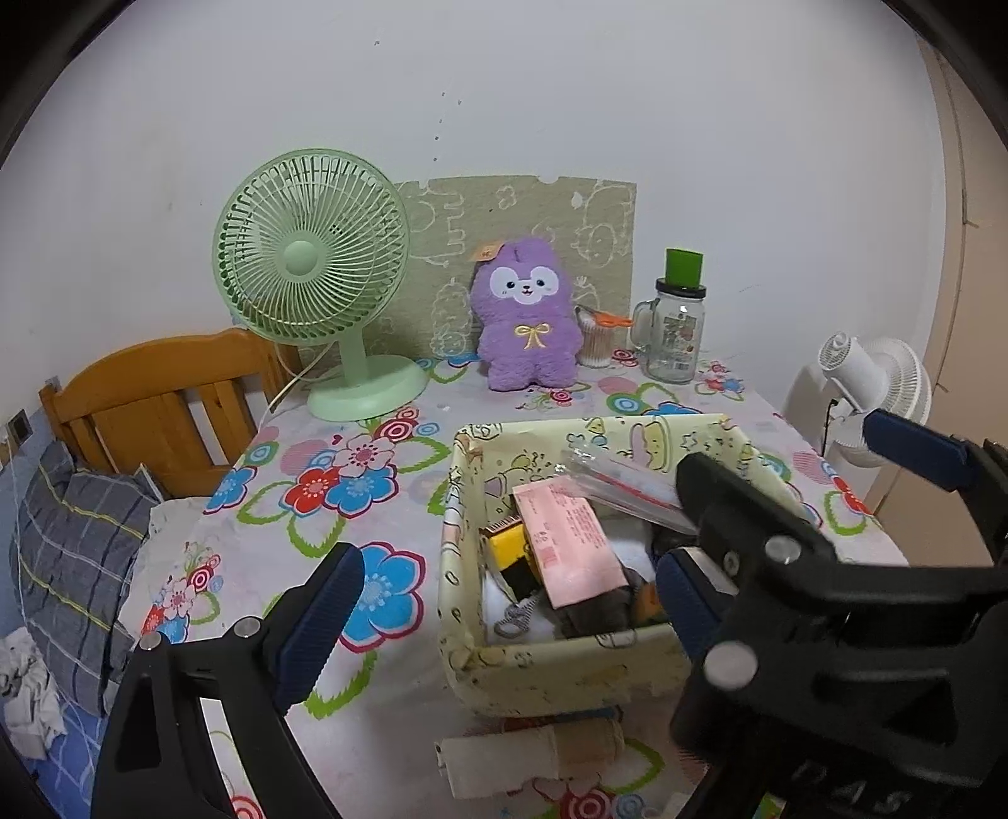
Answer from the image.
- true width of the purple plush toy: 5.1 in
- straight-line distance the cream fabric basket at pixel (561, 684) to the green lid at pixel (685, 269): 19.2 in
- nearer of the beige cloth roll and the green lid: the beige cloth roll
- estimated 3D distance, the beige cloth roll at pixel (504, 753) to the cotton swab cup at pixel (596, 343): 20.0 in
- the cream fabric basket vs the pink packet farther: the pink packet
